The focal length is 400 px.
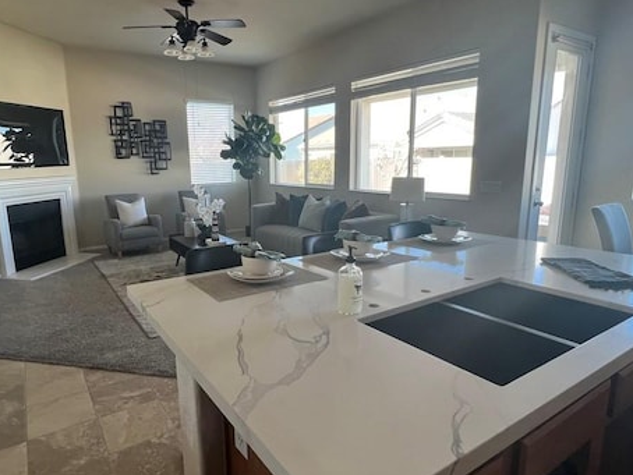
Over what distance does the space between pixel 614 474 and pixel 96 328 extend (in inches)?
127

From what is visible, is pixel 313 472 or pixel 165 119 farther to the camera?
pixel 165 119

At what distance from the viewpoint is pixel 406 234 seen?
97.0 inches

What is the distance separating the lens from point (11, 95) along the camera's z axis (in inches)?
175

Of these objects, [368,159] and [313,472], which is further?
[368,159]

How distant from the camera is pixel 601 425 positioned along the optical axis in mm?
1031

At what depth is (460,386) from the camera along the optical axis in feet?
2.64

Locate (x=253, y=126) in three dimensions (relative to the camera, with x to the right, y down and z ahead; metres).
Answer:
(-1.00, -1.71, 6.02)

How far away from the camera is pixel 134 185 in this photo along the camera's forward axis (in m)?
6.00

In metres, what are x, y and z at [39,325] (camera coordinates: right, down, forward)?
(-2.32, 0.73, 3.10)

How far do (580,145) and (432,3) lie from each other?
1949 millimetres

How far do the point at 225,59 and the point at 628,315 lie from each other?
628cm

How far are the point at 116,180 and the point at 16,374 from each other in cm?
402

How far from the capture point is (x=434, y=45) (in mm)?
4086

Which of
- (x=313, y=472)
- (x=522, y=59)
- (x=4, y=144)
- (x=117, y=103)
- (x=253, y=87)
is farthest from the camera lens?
(x=253, y=87)

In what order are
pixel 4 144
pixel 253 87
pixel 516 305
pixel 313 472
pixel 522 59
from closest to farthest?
pixel 313 472
pixel 516 305
pixel 522 59
pixel 4 144
pixel 253 87

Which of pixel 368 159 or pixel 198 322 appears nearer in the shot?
pixel 198 322

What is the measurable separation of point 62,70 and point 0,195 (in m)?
2.05

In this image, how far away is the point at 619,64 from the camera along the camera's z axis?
377cm

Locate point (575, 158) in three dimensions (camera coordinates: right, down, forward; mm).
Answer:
(2388, -745, 4005)

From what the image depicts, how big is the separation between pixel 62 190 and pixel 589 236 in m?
6.22

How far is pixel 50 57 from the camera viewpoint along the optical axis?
4.98 m

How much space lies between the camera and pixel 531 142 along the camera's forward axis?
3.56m
